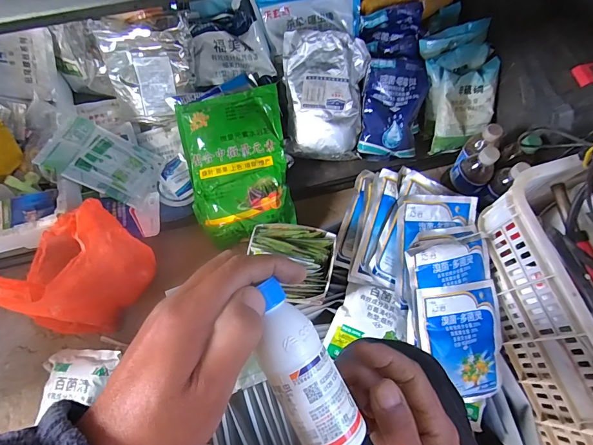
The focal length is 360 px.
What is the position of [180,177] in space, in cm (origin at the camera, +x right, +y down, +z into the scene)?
(-25.8, -10.1, 80.3)

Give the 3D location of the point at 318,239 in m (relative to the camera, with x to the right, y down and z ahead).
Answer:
(0.037, 0.029, 0.627)

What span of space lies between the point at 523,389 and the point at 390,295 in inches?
10.89

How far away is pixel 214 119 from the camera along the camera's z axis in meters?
0.76

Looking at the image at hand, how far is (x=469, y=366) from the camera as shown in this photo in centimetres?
60.8

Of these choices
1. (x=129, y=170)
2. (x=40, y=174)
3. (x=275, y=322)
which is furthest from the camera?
(x=129, y=170)

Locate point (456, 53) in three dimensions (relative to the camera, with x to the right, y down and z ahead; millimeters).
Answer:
(346, -366, 792)

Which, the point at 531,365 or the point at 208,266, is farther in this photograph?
the point at 531,365

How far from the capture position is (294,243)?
2.028ft

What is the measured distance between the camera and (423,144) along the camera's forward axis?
891mm

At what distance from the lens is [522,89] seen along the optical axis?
75.0 cm

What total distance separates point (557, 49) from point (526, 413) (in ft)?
2.18

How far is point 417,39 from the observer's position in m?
0.81

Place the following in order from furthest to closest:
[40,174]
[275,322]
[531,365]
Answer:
1. [40,174]
2. [531,365]
3. [275,322]

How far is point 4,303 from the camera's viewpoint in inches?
20.84

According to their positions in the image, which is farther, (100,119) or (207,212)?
(100,119)

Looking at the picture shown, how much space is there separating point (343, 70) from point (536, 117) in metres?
0.39

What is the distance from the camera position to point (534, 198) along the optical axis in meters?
0.66

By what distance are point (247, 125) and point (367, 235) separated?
0.34m

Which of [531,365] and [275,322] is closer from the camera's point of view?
[275,322]

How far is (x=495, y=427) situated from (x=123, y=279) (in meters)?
0.73

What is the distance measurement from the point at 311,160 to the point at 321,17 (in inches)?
12.21

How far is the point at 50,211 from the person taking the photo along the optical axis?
69.5 centimetres
